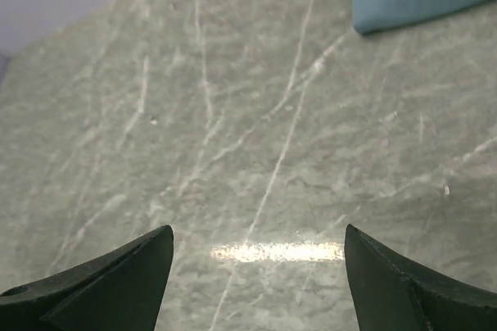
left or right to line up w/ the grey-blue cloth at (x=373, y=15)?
right
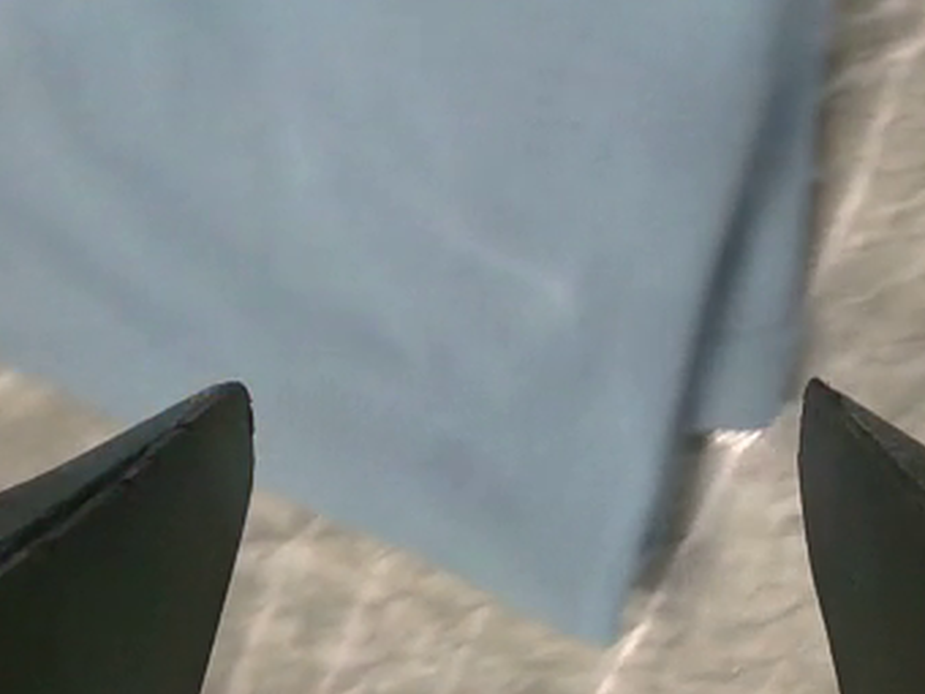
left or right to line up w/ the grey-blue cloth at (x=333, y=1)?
left
